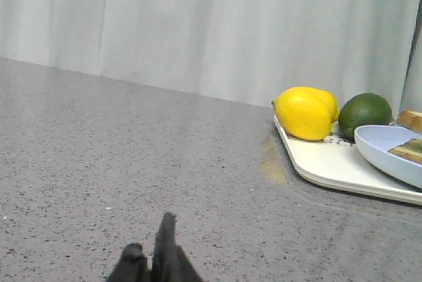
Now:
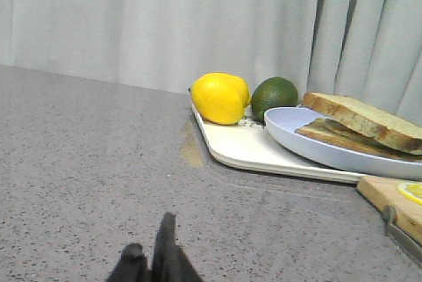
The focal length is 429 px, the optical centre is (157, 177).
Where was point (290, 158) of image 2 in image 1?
[383, 180]
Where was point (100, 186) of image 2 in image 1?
[183, 196]
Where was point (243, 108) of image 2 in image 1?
[330, 124]
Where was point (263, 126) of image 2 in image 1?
[352, 143]
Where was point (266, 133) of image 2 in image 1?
[355, 152]
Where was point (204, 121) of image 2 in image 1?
[288, 136]
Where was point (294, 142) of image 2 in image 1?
[388, 163]
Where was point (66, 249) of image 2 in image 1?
hidden
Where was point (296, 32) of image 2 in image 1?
[391, 46]
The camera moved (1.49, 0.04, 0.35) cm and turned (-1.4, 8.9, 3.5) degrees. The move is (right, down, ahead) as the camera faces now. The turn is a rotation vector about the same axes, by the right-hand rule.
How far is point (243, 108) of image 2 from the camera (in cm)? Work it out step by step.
In image 1: (330, 124)
Lens distortion: small
Corrected for the turn = (330, 124) rotated by (1.4, -8.9, -3.5) degrees = (253, 108)
Disparity in x = 253 − 243 = 10 px
Pixels from centre = 253 − 157 = 96 px
Depth = (focal length × move right − pixels from centre × move ahead) / disparity = (429 × 1.49 − 96 × 0.35) / 10 = (639.21 − 33.6) / 10 = 605.61 / 10 = 60.6 cm
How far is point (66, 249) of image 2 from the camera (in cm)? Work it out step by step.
In image 1: hidden, so can't triangulate
Depth by eye ≈ 27.6 cm
